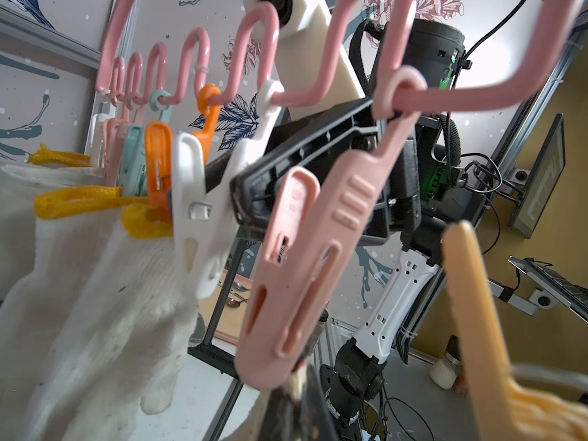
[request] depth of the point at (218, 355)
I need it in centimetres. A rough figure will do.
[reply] 53
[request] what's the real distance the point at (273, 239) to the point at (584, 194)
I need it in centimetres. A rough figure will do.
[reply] 111
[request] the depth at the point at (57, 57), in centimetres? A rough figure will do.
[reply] 59
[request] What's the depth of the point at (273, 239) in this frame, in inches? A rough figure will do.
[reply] 3
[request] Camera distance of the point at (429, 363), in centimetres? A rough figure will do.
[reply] 86
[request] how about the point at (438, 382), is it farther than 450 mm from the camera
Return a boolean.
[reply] true
